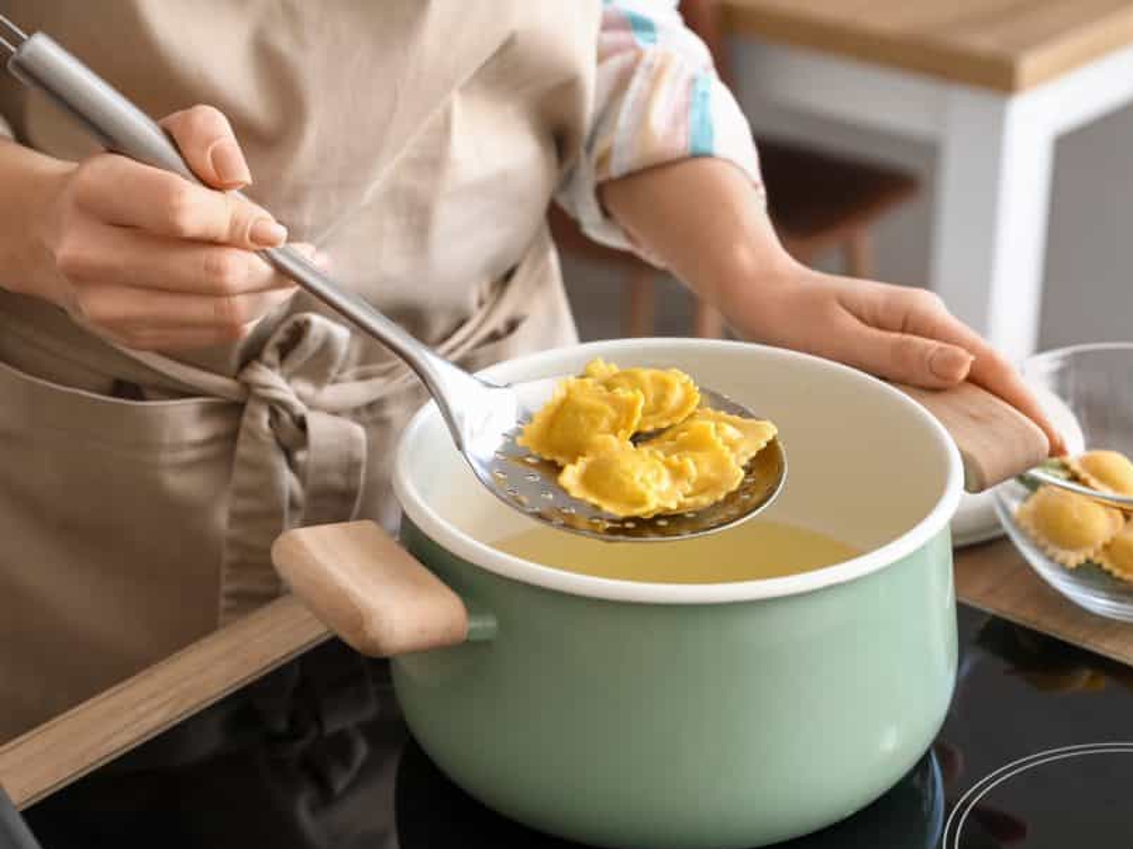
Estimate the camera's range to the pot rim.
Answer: The camera is 94.9 cm from the pot rim.
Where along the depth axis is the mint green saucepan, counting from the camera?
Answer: The depth is 95.9 cm.
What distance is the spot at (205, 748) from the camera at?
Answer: Somewhere near 107.3 cm.
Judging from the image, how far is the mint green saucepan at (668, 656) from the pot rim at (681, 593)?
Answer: I'd say 2.7 cm.
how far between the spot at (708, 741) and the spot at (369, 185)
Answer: Close to 39.2 cm.
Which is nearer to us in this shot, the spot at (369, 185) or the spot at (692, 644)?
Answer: The spot at (692, 644) is nearer.
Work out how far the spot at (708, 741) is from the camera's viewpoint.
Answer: Depth: 97.3 cm.
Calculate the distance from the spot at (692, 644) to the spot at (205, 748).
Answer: 24.1 cm
